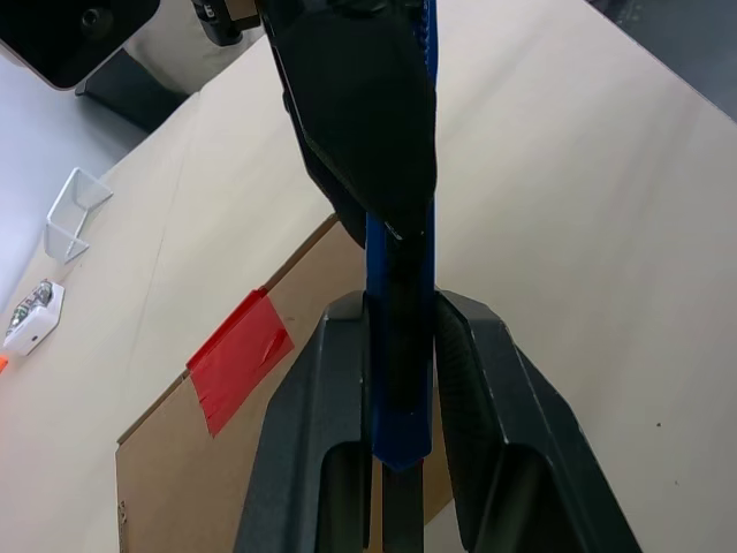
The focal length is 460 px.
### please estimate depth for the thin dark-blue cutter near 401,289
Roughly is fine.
90 mm or so.

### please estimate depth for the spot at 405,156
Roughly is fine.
83 mm or so.

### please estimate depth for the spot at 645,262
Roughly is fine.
210 mm or so.

